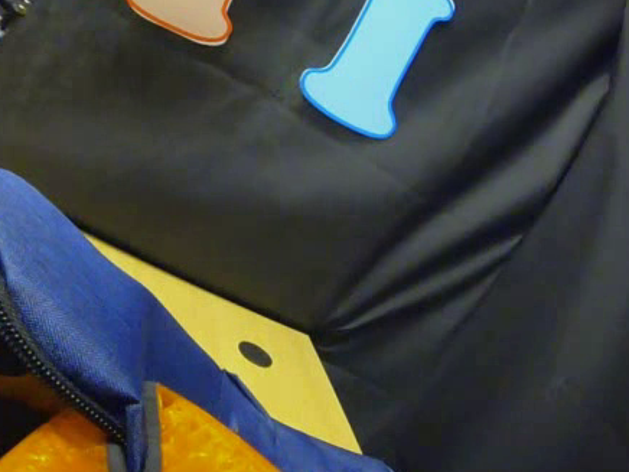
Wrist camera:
In terms of distance from the camera, by what margin does the black cloth wall at (517, 238) exceed the schoolbag at (69, 296)?
69.4 centimetres
In terms of distance from the camera, by what margin does point (325, 263) exceed point (181, 194)?
12.1 centimetres
In terms of distance from the camera, by what margin does point (442, 117) exceed point (123, 390)?
57.3 centimetres
What's the distance from my viewpoint to point (475, 29)?
64.3 centimetres
